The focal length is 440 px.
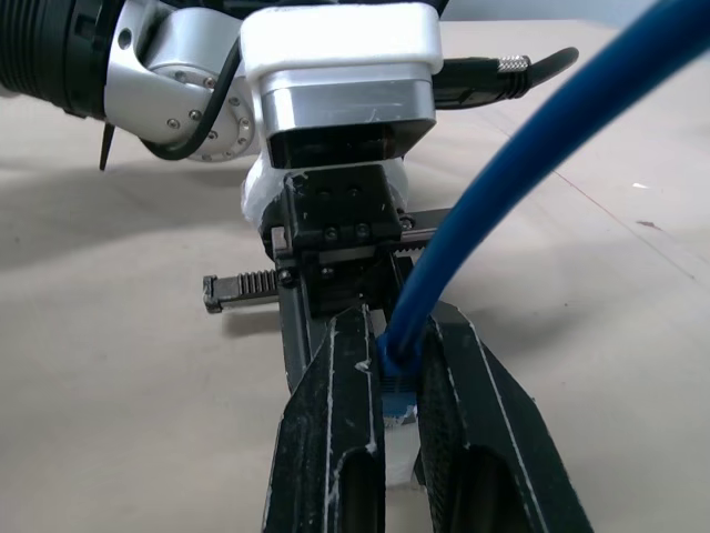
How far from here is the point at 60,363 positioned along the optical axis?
15.3cm

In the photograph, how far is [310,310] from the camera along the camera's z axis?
12.9 centimetres

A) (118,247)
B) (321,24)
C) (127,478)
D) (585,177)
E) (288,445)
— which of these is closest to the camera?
(288,445)

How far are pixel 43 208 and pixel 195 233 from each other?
0.268 ft

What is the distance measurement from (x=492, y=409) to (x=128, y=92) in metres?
0.178

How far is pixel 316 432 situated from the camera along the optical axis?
60mm

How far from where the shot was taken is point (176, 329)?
0.167 meters

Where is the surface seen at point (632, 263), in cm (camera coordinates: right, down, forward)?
(14.4, -0.1, 22.0)

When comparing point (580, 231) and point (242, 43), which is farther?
point (580, 231)

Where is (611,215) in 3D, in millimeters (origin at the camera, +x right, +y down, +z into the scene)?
(153, -29, 252)

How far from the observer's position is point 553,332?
18.0 cm

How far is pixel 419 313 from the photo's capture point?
0.072 metres

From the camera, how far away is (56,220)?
0.212 meters

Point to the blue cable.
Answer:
(533,123)

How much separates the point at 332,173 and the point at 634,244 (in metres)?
0.189

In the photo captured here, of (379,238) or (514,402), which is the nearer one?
(514,402)

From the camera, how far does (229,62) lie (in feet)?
0.520

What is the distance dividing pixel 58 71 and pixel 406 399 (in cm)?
17.8
